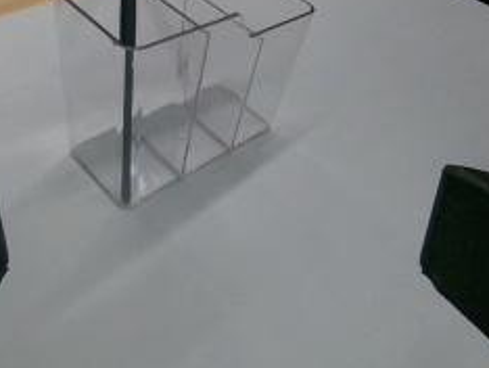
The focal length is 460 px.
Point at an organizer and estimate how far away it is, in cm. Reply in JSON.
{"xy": [220, 19], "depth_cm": 19.5}
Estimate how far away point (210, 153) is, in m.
0.27
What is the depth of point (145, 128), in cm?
21.2
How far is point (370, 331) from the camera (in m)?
0.23
